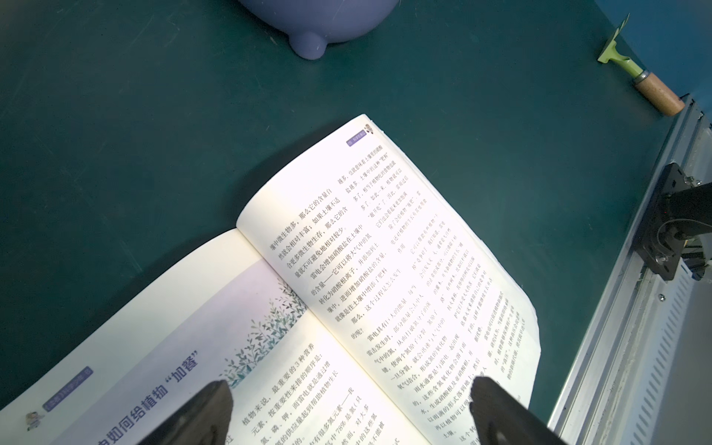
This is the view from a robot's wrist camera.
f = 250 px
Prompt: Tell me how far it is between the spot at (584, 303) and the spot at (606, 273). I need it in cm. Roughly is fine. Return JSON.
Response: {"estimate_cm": 6}

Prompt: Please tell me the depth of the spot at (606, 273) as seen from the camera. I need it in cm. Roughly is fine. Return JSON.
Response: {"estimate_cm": 30}

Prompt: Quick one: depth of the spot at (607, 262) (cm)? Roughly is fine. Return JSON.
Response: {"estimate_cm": 31}

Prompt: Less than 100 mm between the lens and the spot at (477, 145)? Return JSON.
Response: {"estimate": false}

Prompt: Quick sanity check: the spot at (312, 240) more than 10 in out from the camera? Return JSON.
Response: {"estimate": false}

